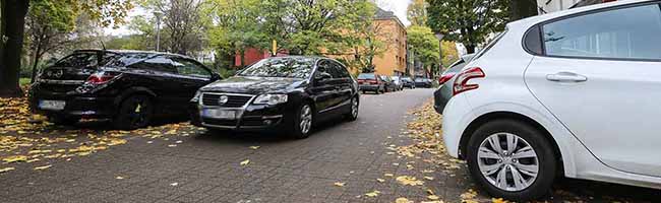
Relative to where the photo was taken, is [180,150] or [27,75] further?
[27,75]

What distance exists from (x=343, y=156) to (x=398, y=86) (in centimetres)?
3002

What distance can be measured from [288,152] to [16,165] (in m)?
2.99

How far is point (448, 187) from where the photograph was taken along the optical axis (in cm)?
399

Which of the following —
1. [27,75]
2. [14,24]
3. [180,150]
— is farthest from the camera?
[27,75]

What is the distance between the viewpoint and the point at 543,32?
11.7ft

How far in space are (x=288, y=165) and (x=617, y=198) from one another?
311 cm

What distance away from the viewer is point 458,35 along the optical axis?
26391 millimetres

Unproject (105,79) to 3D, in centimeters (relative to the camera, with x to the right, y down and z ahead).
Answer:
(-353, -34, 678)

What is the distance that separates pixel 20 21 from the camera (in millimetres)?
13133

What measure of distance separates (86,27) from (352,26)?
74.1 ft

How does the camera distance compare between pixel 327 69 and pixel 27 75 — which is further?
pixel 27 75

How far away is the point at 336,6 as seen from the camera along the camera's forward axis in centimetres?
2906

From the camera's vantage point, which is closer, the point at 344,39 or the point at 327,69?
the point at 327,69

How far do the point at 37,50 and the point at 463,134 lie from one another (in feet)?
117

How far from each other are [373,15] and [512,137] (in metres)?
28.8

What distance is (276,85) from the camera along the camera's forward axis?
6410 mm

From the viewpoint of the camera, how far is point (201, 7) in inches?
1305

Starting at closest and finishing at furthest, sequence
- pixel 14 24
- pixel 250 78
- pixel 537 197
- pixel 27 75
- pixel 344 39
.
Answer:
pixel 537 197
pixel 250 78
pixel 14 24
pixel 344 39
pixel 27 75

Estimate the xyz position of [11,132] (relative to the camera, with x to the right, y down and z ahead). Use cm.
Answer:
(-519, 51, 705)

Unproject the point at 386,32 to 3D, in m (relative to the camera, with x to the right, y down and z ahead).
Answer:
(5.79, -7.05, 44.47)

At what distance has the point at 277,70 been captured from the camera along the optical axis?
24.5ft

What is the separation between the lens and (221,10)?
100 ft
